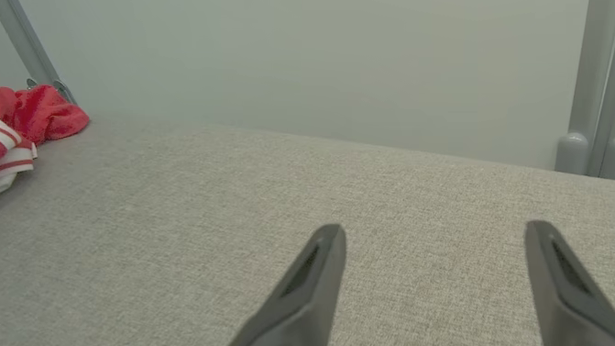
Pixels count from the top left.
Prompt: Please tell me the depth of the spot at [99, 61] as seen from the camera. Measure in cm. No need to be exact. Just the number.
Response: 87

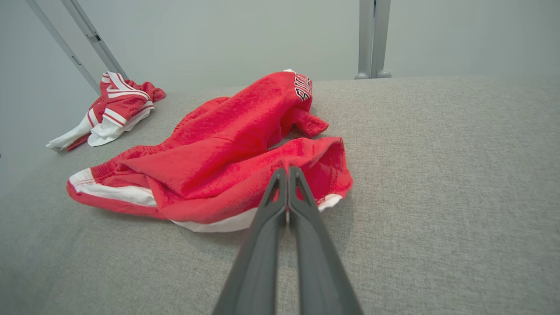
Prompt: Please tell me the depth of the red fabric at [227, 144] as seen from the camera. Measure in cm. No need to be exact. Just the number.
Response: 20

